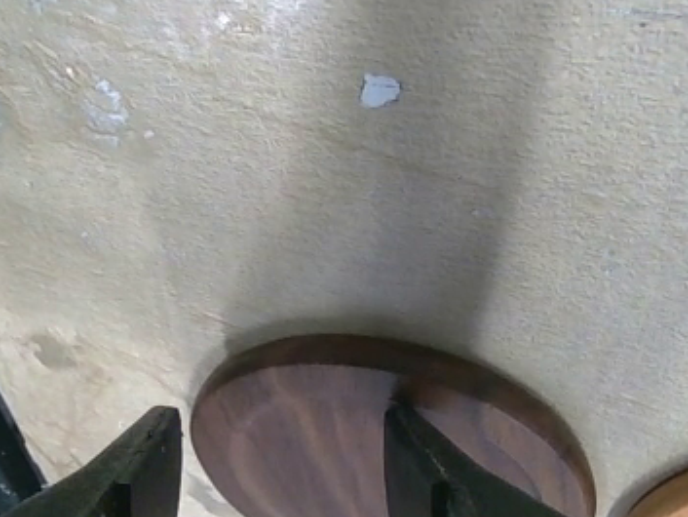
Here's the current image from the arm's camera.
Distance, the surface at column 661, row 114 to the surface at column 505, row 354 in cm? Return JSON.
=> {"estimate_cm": 5.1}
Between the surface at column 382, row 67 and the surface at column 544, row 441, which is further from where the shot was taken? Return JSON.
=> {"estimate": "surface at column 544, row 441"}
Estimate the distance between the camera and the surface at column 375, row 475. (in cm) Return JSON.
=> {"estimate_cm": 16.3}
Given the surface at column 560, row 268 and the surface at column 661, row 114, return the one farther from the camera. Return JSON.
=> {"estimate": "surface at column 560, row 268"}
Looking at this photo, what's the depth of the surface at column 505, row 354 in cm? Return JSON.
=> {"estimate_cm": 13.6}
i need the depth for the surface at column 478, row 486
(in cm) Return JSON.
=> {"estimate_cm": 9.9}
